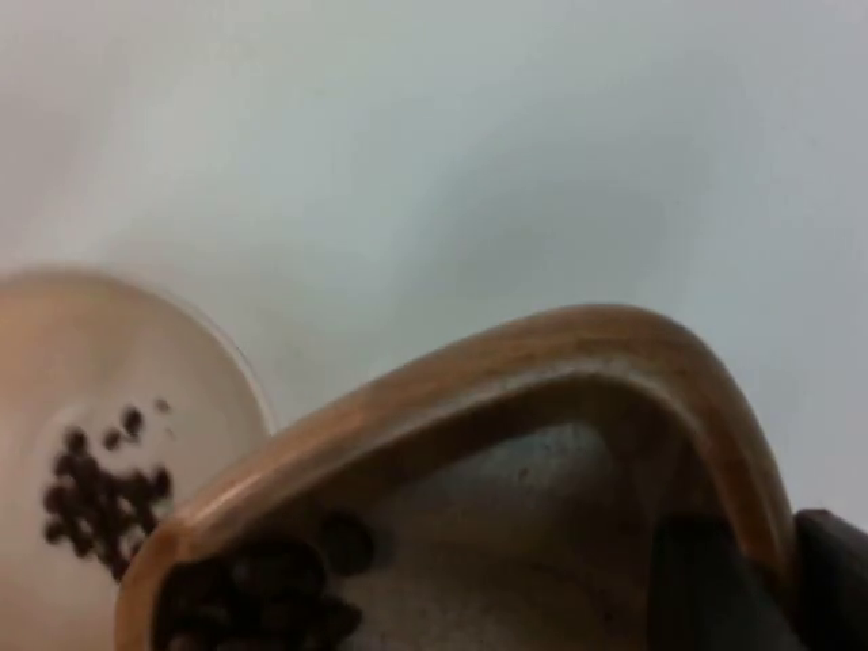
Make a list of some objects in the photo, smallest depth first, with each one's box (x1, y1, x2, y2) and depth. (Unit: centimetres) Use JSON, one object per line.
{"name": "dark brown bean", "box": [231, 538, 326, 601], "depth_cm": 12.4}
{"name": "dark brown bean", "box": [317, 513, 374, 576], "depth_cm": 12.6}
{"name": "dark brown bean", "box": [259, 595, 319, 633], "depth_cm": 12.7}
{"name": "dark brown bean", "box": [305, 597, 362, 648], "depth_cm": 12.8}
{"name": "dark brown bean", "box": [110, 559, 129, 583], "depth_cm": 34.5}
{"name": "dark brown bean", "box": [43, 519, 66, 544], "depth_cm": 35.0}
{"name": "dark brown bean", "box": [151, 467, 172, 499], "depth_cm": 35.1}
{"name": "dark brown bean", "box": [43, 484, 68, 513], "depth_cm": 35.2}
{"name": "dark brown bean", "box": [53, 453, 75, 477], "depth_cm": 35.5}
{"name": "dark brown bean", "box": [103, 429, 122, 450], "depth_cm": 35.5}
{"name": "dark brown bean", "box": [65, 427, 87, 454], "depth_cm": 35.6}
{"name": "dark brown bean", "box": [122, 407, 144, 439], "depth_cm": 35.7}
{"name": "beige bowl", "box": [0, 270, 270, 651], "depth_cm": 36.3}

